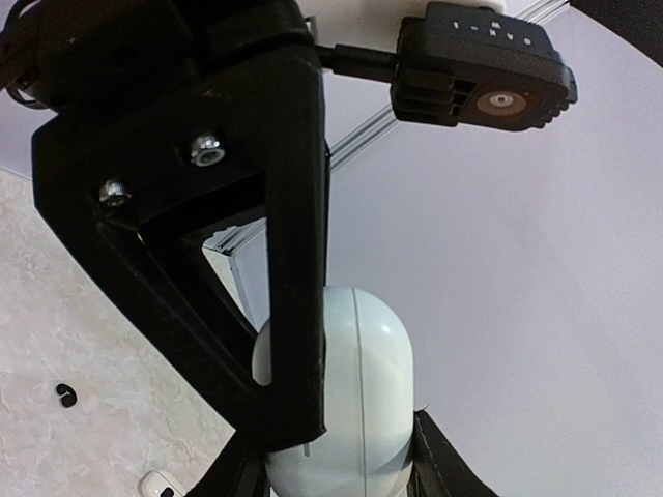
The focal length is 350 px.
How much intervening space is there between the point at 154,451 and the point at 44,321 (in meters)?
0.199

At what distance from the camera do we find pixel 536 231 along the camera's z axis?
1.560ft

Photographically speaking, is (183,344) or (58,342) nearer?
(183,344)

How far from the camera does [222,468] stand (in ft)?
0.208

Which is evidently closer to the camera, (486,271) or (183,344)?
(183,344)

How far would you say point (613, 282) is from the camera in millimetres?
394

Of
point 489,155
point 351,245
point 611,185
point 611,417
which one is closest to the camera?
point 611,417

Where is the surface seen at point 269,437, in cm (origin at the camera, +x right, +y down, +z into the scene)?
(-1.3, 4.1, 6.7)

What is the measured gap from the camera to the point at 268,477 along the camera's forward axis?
79 millimetres

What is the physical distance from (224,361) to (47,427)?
0.353 m

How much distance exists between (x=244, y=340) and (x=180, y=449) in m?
0.389

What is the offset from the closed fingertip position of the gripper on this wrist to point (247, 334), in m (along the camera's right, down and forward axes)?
(-0.025, -0.028, 0.002)

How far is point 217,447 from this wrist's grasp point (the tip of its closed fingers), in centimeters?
41.5

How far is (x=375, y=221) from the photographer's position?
24.41 inches

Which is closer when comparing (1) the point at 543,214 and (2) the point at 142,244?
(2) the point at 142,244

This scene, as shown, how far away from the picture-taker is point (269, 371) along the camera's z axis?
0.230ft

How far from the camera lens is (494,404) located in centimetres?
43.9

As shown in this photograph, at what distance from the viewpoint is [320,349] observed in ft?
0.215

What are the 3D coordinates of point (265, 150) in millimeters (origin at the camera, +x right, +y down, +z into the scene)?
(-11, -16, 56)

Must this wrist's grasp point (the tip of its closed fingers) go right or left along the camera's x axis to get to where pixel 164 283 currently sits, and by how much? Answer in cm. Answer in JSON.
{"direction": "left", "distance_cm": 3.7}

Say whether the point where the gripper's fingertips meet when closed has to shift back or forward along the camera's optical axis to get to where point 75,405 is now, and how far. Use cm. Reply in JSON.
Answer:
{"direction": "forward", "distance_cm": 19.1}

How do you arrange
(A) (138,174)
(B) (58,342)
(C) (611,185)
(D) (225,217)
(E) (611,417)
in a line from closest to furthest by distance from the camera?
(A) (138,174) < (D) (225,217) < (B) (58,342) < (E) (611,417) < (C) (611,185)

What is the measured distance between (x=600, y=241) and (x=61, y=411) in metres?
0.717

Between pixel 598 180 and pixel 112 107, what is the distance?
600 millimetres

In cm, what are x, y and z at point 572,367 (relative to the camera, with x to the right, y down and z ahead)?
(33.5, 16.8, 39.7)

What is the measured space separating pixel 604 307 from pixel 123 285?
546 mm

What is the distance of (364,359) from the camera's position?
0.239 ft
